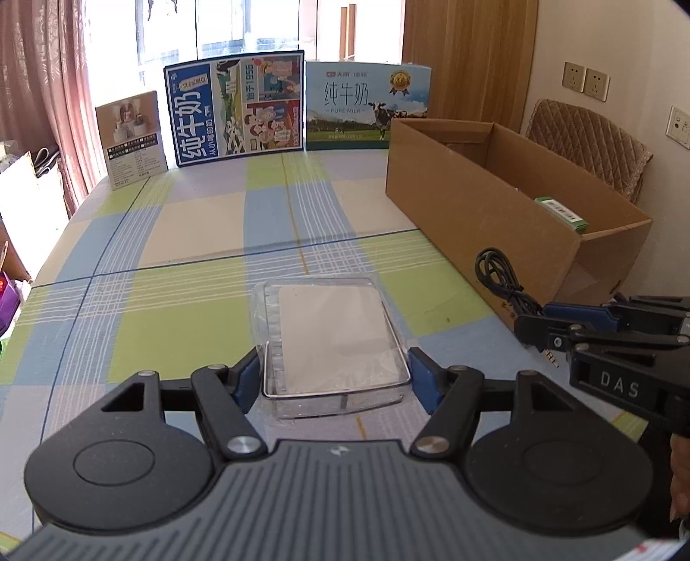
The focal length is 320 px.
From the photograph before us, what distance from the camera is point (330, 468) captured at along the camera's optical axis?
55 millimetres

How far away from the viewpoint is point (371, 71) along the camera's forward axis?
1.815 ft

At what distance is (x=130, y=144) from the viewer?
18.93 inches

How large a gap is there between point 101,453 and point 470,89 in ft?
3.300

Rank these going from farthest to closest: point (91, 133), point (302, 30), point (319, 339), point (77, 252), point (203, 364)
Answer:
1. point (302, 30)
2. point (91, 133)
3. point (77, 252)
4. point (203, 364)
5. point (319, 339)

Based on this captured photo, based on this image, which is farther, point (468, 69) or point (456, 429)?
point (468, 69)

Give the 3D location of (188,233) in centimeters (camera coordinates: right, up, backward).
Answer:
(-21.0, 6.3, -40.2)

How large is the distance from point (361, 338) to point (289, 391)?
0.133 ft

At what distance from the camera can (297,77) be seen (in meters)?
0.537

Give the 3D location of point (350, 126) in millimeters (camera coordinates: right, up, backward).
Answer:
(15, 320, -627)

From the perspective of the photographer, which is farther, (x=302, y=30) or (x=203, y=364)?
(x=302, y=30)

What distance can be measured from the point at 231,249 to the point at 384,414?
266mm

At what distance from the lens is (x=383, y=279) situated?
0.347 meters

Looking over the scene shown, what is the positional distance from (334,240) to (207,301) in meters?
0.173

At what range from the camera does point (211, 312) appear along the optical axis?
0.299 meters

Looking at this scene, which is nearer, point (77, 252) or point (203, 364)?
point (203, 364)

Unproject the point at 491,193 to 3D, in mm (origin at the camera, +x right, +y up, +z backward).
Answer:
(139, 80, -274)

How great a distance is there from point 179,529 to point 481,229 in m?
0.326

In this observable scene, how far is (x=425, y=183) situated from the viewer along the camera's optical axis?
38.1 cm

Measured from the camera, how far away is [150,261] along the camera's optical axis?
0.353 m

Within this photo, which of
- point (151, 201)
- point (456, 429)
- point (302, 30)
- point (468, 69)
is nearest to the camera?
point (456, 429)

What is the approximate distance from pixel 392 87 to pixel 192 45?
47.84 inches

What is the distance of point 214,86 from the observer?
49.7 centimetres
